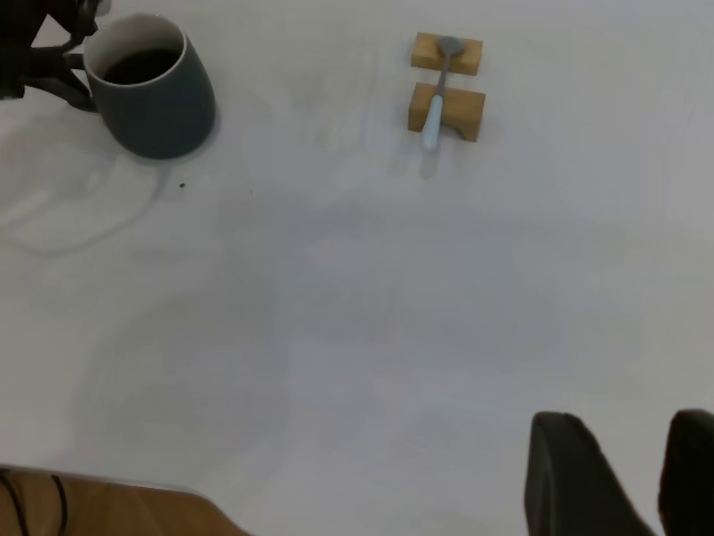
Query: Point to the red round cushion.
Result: No red round cushion visible
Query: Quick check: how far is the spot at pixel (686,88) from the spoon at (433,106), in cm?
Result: ~23.0cm
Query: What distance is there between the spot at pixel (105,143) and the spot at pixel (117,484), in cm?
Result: ~28.8cm
